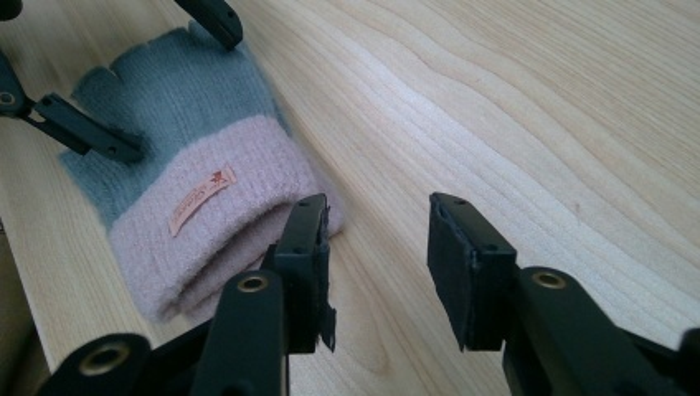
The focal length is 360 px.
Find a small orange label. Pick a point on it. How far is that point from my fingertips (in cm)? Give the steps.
Where the fingertips would meet: at (377, 218), depth: about 11.2 cm
Small orange label: at (222, 177), depth: about 14.2 cm
Forward = object depth - fingertip depth = 14.2 - 11.2 = 3.0 cm
Right of the fingertips: about -5.9 cm
Down from the fingertips: about -1.5 cm
Straight-line distance = sqrt(forward^2 + right^2 + down^2) = sqrt(3.0^2 + (-5.9)^2 + (-1.5)^2) = 6.8 cm
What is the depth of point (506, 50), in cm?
18.4
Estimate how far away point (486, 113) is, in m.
0.172
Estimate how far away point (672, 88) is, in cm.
16.3
